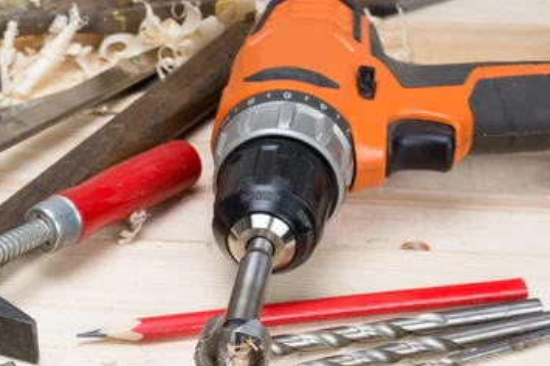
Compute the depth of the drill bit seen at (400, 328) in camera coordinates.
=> About 81.3 cm
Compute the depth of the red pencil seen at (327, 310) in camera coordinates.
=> About 82.6 cm
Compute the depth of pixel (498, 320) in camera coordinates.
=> About 82.1 cm
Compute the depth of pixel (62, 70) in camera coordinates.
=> About 107.0 cm
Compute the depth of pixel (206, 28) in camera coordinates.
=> About 106.6 cm
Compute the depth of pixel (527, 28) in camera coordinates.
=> About 109.9 cm
